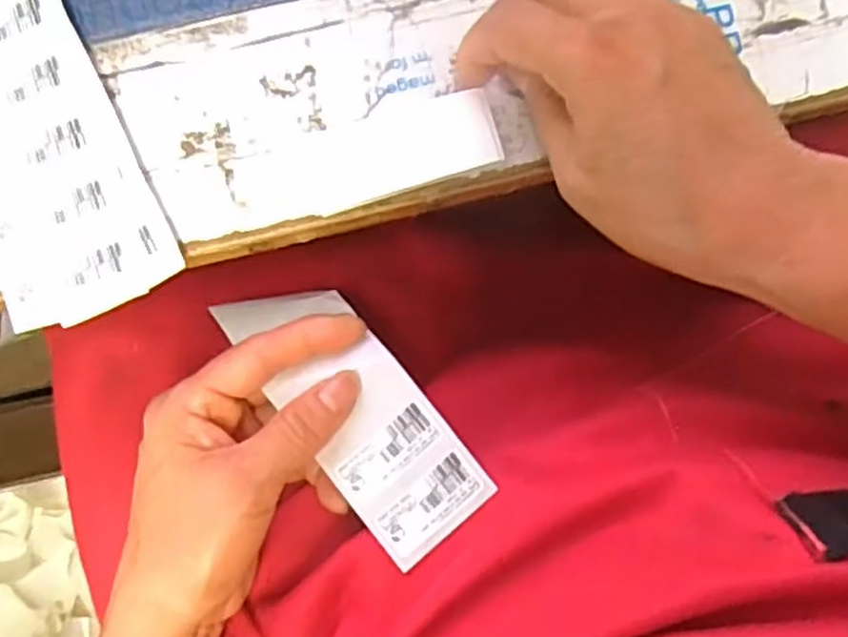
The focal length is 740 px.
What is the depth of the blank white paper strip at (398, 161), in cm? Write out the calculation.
Opposite edges: (264, 187), (492, 115)
True span ≈ 9.6 cm
Apparent span = √((492 - 264)² + (187 - 115)²) = 239 px
Distance = focal length · true span / apparent span = 740 · 9.6 / 239 = 29.7 cm
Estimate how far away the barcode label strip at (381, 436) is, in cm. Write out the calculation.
Opposite edges: (267, 297), (450, 534)
True span ≈ 12.6 cm
Apparent span = √((450 - 267)² + (534 - 297)²) = 299 px
Distance = focal length · true span / apparent span = 740 · 12.6 / 299 = 31.2 cm
